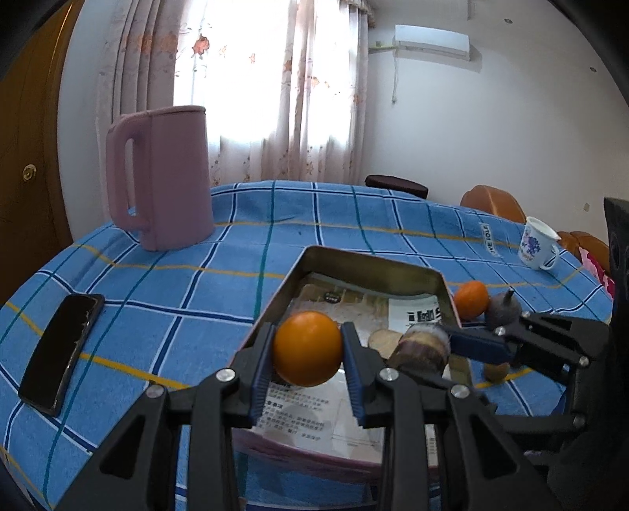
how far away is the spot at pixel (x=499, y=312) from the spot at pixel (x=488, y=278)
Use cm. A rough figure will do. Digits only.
15
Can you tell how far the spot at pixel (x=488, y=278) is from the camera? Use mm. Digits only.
307
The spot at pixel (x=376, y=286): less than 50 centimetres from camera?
yes
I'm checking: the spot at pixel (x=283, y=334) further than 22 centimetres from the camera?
no
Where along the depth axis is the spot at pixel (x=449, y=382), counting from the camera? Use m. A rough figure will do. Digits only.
0.09
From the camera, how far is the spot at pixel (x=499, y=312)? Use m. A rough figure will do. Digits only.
0.19
